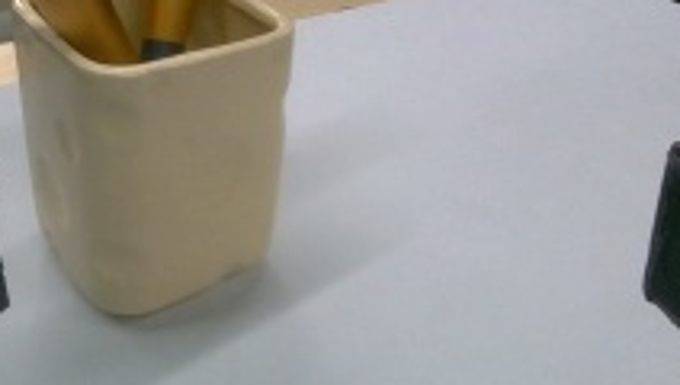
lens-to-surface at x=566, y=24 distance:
56.6cm
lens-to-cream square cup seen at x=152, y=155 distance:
21.6cm
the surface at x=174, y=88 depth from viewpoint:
20.8cm
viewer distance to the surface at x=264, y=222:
27.6cm
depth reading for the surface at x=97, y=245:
23.5cm
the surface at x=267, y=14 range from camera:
24.3cm
